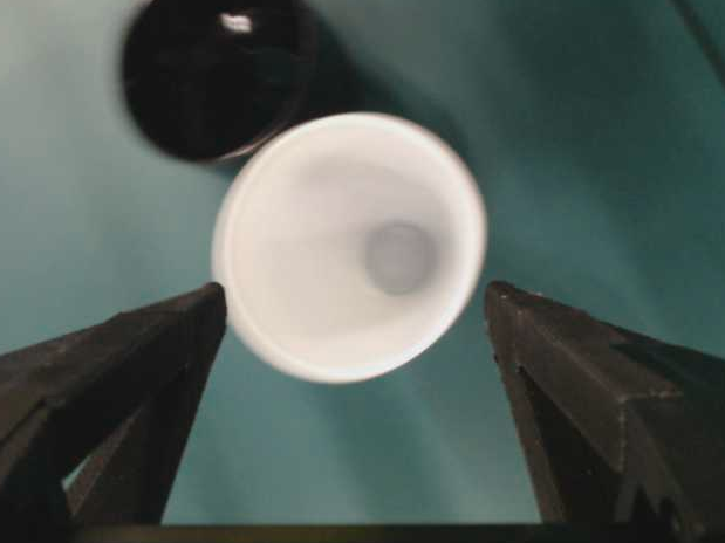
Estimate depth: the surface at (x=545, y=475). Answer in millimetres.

~101 millimetres

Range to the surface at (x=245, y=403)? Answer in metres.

~0.302 metres

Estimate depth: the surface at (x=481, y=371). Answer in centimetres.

~27.6 centimetres

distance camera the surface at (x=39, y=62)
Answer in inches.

~13.2 inches

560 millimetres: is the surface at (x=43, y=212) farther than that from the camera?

no

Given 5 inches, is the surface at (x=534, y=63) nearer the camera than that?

no

